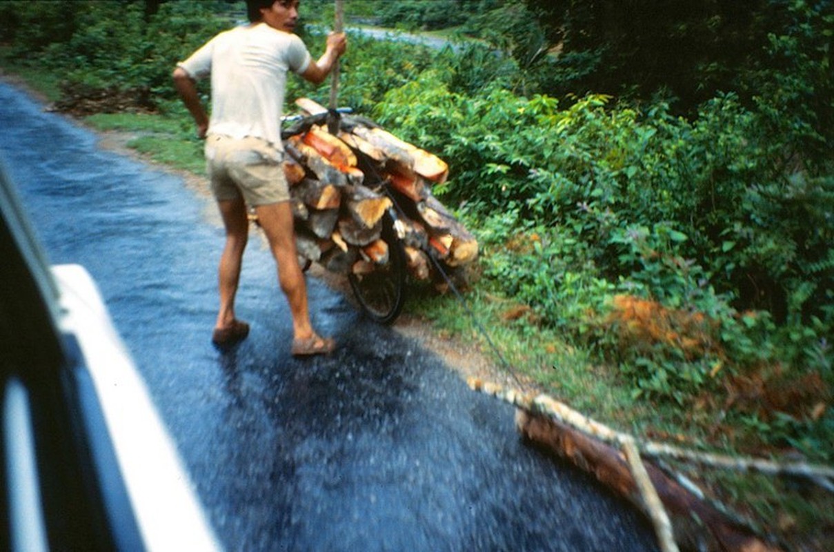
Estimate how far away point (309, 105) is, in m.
5.129
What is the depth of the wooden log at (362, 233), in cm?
412.5
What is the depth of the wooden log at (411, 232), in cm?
423.0
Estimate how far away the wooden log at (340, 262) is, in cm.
434.0
